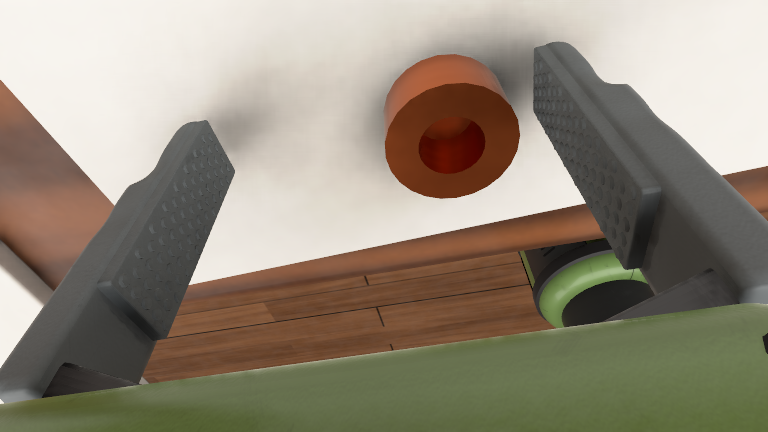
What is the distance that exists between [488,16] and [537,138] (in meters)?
0.052

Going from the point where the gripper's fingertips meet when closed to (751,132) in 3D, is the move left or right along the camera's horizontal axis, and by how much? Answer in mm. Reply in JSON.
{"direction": "right", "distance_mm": 146}

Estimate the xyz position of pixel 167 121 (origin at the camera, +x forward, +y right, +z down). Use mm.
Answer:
(158, -79, -34)

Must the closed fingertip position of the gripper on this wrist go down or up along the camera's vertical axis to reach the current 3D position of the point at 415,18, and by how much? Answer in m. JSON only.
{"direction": "up", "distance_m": 0.029}

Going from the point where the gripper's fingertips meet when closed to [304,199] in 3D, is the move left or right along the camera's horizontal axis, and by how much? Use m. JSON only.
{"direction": "left", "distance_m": 0.029}

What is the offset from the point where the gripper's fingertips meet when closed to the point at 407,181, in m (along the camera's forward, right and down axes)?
(0.008, 0.013, 0.021)

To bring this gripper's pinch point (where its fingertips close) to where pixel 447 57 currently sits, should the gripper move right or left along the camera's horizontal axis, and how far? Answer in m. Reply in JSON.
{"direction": "right", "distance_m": 0.025}

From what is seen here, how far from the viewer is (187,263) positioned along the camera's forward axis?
0.118 meters

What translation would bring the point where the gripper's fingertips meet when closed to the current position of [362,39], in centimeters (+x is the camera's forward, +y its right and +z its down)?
(-0.3, -0.2, -2.4)

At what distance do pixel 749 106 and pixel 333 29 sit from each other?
153 millimetres

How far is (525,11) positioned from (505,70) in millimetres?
19

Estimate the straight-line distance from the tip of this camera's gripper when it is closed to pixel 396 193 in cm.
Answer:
4.7

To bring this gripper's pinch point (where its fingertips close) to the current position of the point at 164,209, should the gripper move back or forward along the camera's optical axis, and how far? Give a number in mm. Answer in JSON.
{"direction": "back", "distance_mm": 30}

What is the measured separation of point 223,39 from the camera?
13.9 cm

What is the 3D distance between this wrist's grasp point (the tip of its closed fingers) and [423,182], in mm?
29

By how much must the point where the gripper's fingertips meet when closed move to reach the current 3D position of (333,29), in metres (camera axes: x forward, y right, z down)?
(-0.005, -0.011, -0.026)

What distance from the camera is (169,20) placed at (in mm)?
135

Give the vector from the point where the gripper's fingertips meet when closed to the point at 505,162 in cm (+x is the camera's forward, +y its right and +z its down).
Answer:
(0.4, 4.6, 1.5)

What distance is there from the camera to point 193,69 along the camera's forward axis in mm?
145

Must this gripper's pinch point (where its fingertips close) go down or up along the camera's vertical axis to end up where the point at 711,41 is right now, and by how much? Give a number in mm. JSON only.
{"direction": "up", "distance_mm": 24}
